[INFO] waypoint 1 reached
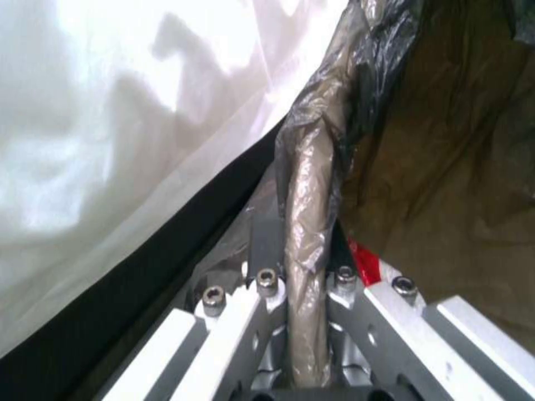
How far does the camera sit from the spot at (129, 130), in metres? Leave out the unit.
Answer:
0.211
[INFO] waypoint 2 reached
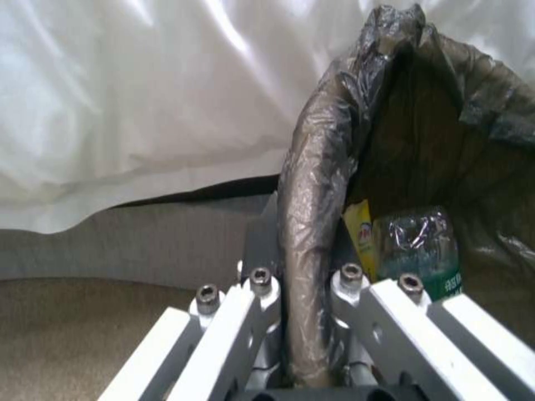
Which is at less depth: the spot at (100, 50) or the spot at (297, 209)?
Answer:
spot at (297, 209)
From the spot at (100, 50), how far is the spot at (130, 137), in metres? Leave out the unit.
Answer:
0.070
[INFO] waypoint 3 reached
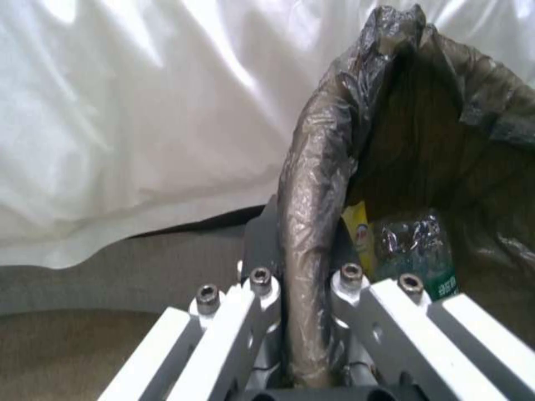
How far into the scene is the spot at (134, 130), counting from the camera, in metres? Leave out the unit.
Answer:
0.261
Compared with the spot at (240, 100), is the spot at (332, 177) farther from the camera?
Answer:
No
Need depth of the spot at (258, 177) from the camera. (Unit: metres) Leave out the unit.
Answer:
0.337
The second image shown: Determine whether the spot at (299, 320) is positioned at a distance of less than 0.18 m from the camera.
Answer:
Yes
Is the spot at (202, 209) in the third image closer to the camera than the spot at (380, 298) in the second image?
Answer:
No
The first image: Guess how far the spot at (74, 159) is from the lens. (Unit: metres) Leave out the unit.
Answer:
0.187
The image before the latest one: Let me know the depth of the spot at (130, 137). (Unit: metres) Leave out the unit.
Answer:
0.281
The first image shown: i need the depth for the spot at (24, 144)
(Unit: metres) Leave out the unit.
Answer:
0.157
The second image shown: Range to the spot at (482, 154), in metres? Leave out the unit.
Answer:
0.173
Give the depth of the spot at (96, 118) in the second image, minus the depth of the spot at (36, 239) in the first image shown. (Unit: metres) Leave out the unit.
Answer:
0.058
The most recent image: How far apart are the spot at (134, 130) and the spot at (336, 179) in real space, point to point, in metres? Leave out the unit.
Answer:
0.219
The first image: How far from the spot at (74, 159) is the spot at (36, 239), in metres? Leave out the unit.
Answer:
0.060
